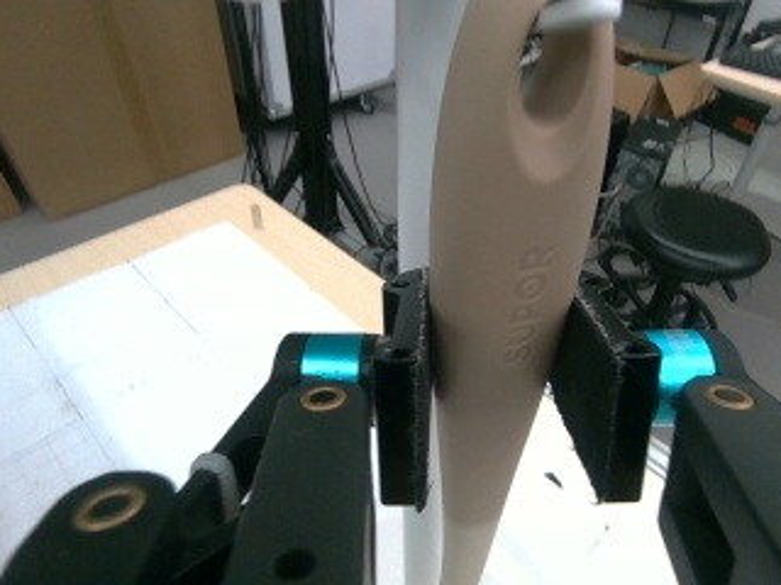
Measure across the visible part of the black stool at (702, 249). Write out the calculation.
Real size ≈ 25.8 cm
Edges: (647, 260), (767, 237)
Apparent size = √((767 − 647)² + (260 − 237)²) = 122 px
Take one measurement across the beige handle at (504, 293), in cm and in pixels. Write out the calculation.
Real size ≈ 2.3 cm
Edges: (433, 283), (566, 302)
Apparent size = √((566 − 433)² + (302 − 283)²) = 134 px
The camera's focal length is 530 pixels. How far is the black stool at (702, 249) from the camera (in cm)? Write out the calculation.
Depth = focal length × real size / apparent size = 530 × 25.8 / 122 = 112.1 cm
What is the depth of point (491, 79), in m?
0.066
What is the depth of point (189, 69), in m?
1.801
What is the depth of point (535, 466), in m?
0.467
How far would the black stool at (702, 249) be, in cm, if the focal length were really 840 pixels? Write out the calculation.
Depth = focal length × real size / apparent size = 840 × 25.8 / 122 = 177.6 cm
